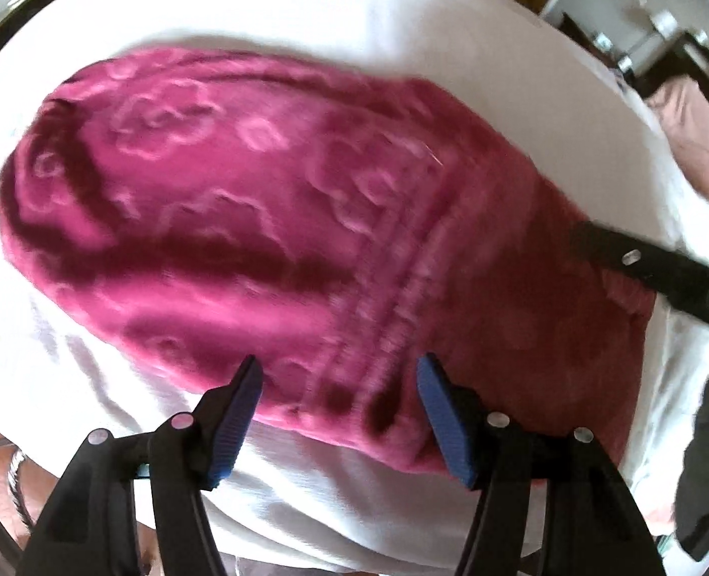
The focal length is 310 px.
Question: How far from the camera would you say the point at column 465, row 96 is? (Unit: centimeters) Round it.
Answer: That's 28 cm.

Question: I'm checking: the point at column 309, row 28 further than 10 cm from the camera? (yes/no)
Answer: yes

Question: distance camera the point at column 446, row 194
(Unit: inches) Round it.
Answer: Roughly 9 in from the viewpoint.

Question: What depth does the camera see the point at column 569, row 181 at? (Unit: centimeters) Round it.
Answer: Maybe 30 cm.

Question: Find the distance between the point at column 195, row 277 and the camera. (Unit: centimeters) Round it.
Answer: Estimated at 20 cm.

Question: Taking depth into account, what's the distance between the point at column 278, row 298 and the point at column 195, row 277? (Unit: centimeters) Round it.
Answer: Straight line: 6 cm.

